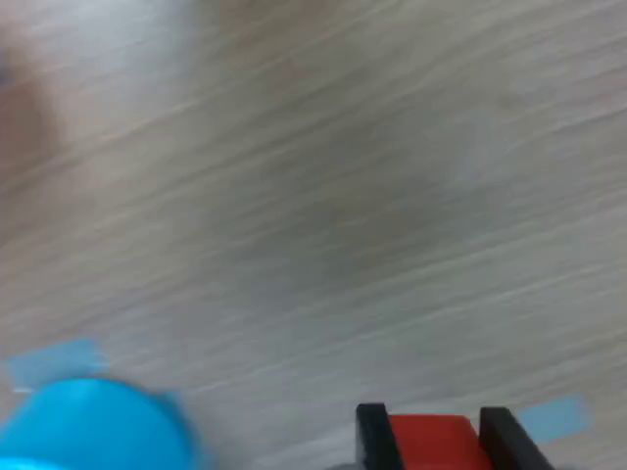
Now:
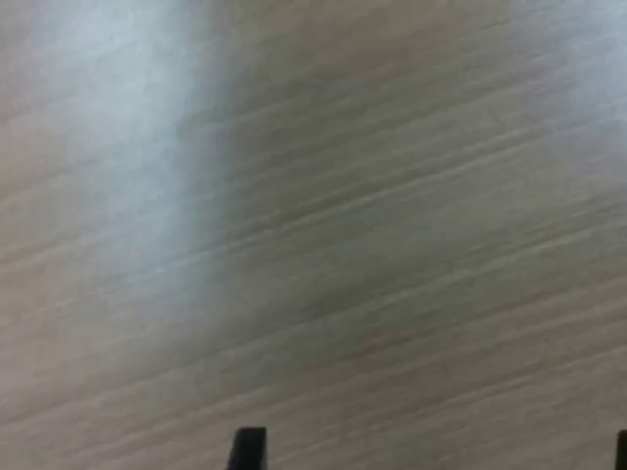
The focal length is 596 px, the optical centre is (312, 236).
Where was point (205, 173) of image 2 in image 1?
out of view
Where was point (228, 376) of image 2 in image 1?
out of view
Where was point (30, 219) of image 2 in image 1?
out of view
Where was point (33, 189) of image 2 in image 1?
out of view
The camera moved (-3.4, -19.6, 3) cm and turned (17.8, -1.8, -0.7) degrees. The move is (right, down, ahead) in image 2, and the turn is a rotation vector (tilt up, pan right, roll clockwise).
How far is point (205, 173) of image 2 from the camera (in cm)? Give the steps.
Same point in image 1: out of view, so can't triangulate
Estimated depth ≈ 22.2 cm
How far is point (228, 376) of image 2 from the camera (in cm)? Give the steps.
Same point in image 1: out of view, so can't triangulate
Estimated depth ≈ 21.9 cm
